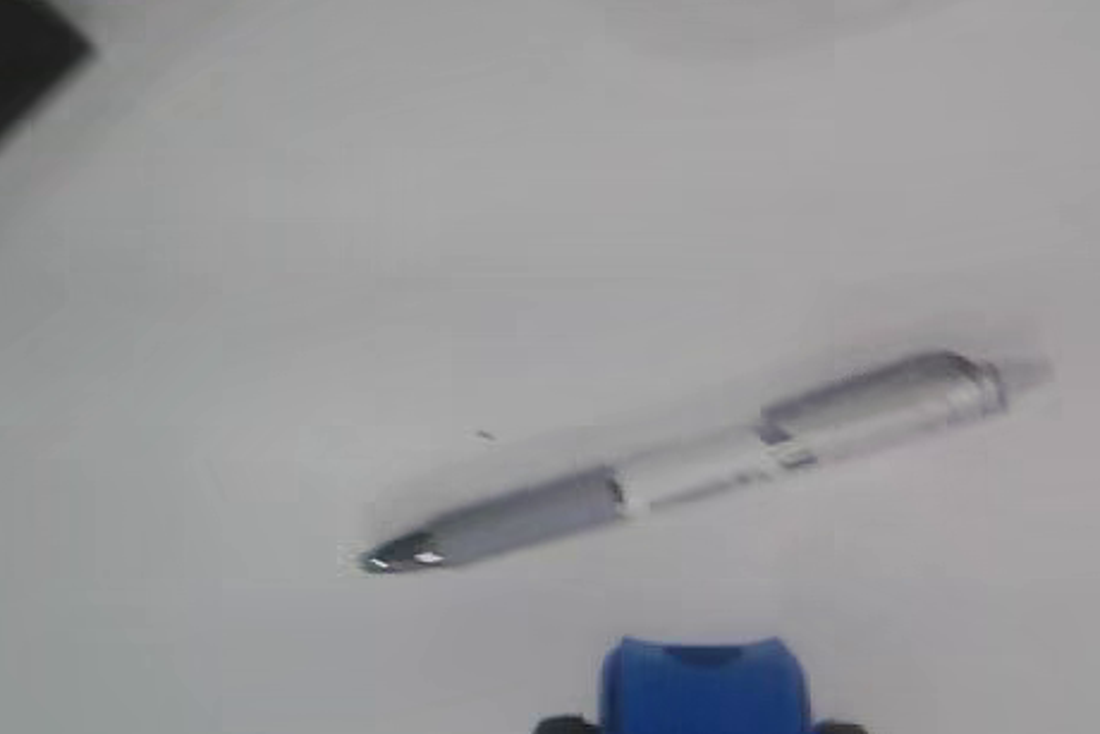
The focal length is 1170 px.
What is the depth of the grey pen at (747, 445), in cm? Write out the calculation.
Actual span: about 14.6 cm
Endpoints: (363, 559), (1035, 361)
Apparent span = sqrt((1035 - 363)^2 + (559 - 361)^2) = 701 px
Distance from the camera = focal length * actual span / apparent span = 1170 * 14.6 / 701 = 24.4 cm
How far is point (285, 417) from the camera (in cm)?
24.1
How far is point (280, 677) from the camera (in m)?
0.245
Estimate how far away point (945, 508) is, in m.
0.251
